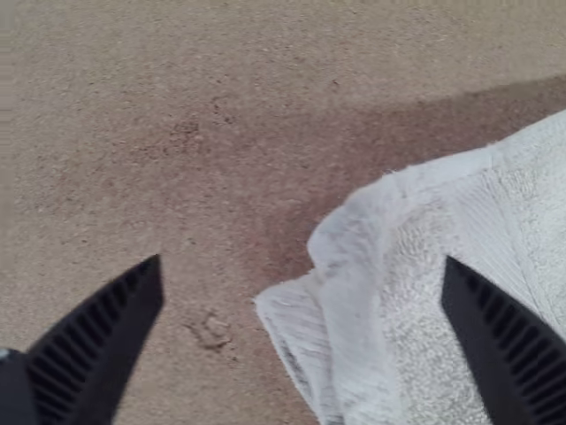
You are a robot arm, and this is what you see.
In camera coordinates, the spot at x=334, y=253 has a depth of 17.0cm.
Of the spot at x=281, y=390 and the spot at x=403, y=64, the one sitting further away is the spot at x=403, y=64.
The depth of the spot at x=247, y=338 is 16.2cm.
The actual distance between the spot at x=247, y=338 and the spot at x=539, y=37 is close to 20.0cm.
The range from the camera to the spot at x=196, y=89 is 18.0cm.
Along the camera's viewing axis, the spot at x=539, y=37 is 20.8cm out.
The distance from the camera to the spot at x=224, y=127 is 17.8cm.
